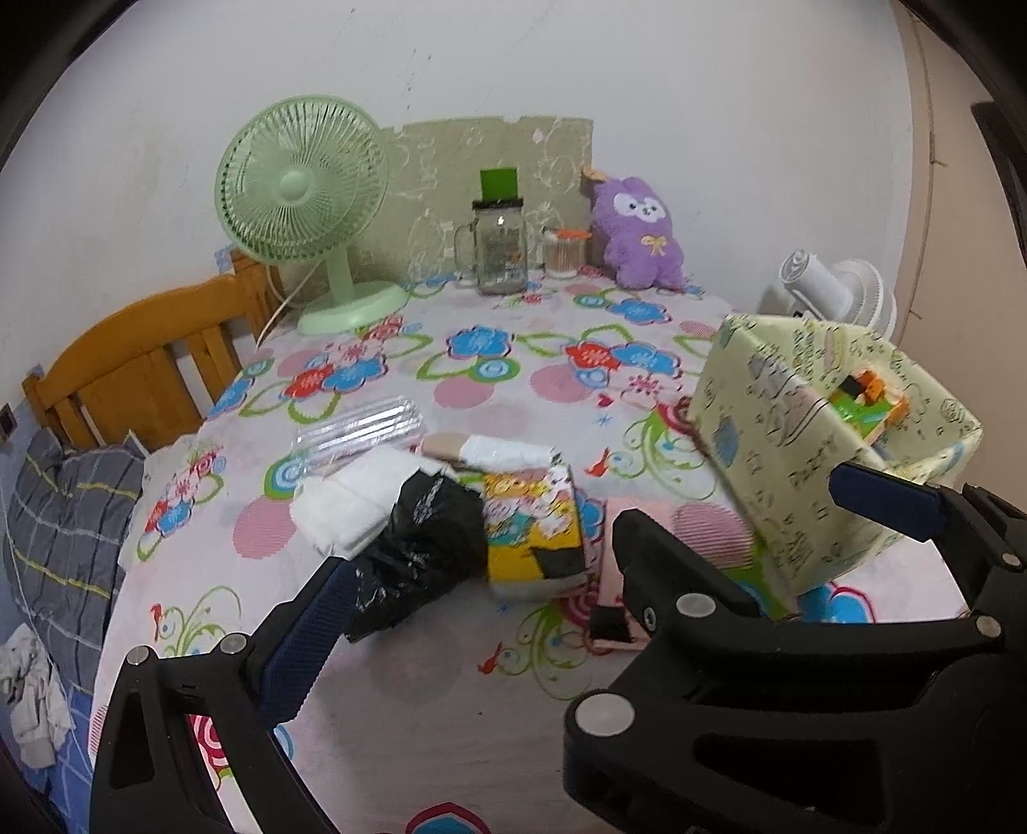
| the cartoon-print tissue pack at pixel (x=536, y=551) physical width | 0.047 m. |
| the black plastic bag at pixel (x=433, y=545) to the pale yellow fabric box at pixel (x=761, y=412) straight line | 0.190 m. |
